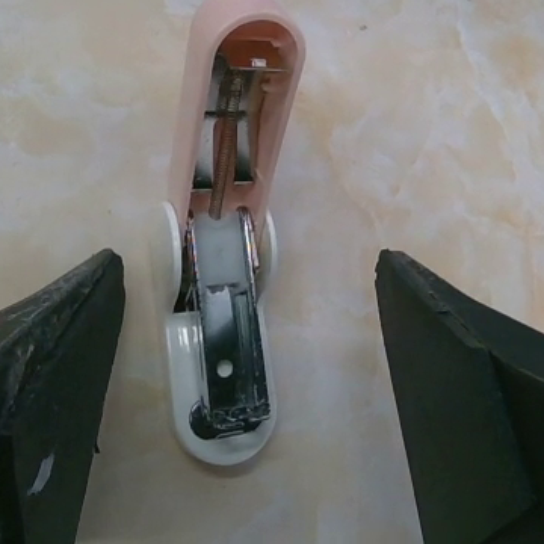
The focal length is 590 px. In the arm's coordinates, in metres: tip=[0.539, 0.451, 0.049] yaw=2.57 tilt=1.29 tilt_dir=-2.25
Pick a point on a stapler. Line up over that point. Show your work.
Stapler: pixel (213, 241)
Going straight down, the gripper lands at: (254, 266)
Gap right in the image ≈ -0.011 m
Gap up in the image ≈ 0.005 m
Image right, in the arm's axes = (cos(yaw), sin(yaw)) = (cos(2.57), sin(2.57)) = (-0.841, 0.541)
Image up, in the arm's axes = (-sin(yaw), cos(yaw)) = (-0.541, -0.841)
Move = gap right · image right + gap up · image up = -0.011 · (-0.841, 0.541) + 0.005 · (-0.541, -0.841) = (0.007, -0.010) m
Goal = tip + move = (0.539, 0.451) + (0.007, -0.010) = (0.546, 0.441) m
Length of the move = √(0.007² + (-0.010)²) = 0.012 m
Lined up before the move (within 0.02 m)? 0.012 < 0.02, so yes
